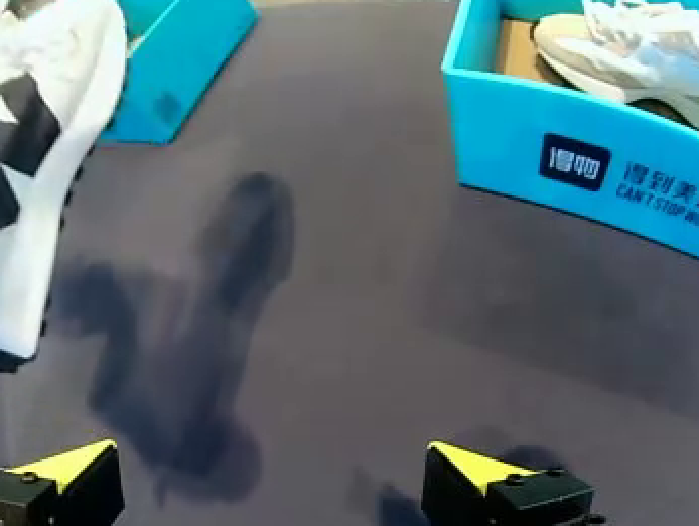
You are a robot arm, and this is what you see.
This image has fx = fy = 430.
How much more remote from the camera is the point at <460, 347> than the point at <436, 482>?
A) 0.230 metres B) 0.115 metres C) 0.162 metres D) 0.325 metres
A
is the point at <567, 458> more distant from the lens than the point at <397, 351>
A) Yes B) No
B
Tell me how far into the scene the point at <305, 416> sits, measured from the camera.
A) 0.563 metres B) 0.346 metres
B
